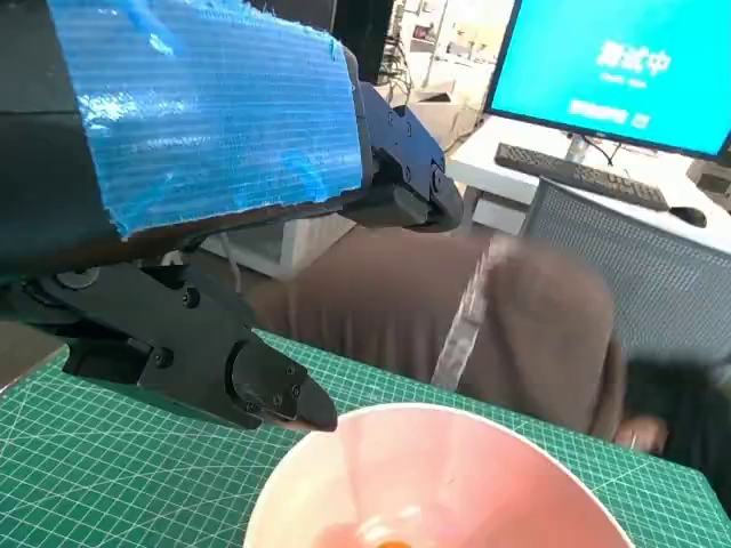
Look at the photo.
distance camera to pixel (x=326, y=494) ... 266 mm
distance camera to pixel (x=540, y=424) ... 424 mm
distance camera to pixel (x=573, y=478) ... 257 mm
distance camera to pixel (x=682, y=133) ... 1016 mm
